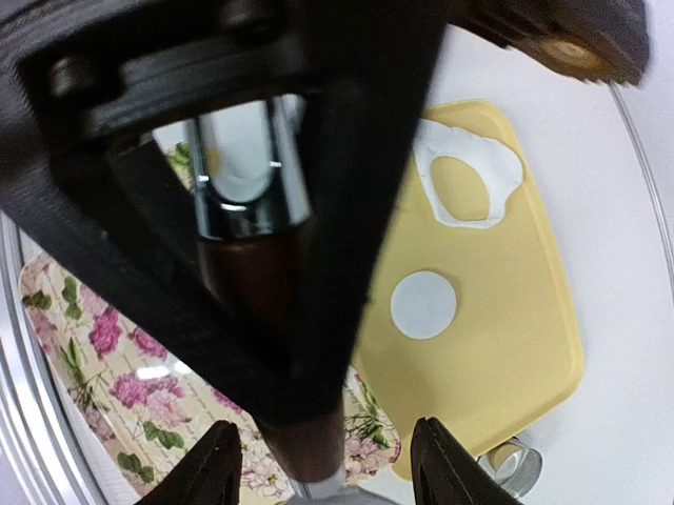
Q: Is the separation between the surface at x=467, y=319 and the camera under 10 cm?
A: No
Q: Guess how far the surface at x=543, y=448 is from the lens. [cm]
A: ~29.0 cm
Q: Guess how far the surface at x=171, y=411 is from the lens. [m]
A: ~0.246 m
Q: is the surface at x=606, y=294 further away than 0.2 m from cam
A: Yes
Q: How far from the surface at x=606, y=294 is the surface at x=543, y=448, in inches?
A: ~7.0 in
